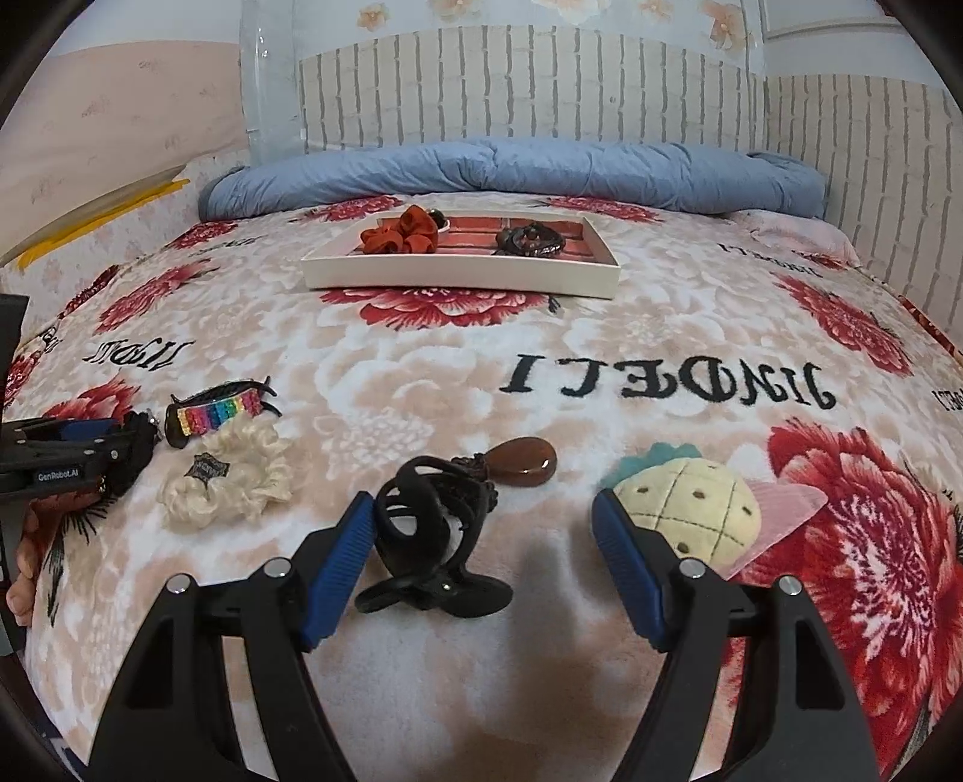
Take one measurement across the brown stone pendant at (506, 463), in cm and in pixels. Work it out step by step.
Actual size ≈ 2.1 cm
Opposite edges: (506, 441), (506, 485)
Size in the image = 485 - 441 = 44 px
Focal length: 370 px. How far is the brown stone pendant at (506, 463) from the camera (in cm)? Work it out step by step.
Depth = focal length · actual size / size in the image = 370 · 2.1 / 44 = 17.7 cm
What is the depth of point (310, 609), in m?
0.063
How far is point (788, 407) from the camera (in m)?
0.198
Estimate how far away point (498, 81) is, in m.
0.953
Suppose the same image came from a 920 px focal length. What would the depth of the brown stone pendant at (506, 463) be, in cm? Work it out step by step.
Depth = focal length · actual size / size in the image = 920 · 2.1 / 44 = 43.9 cm
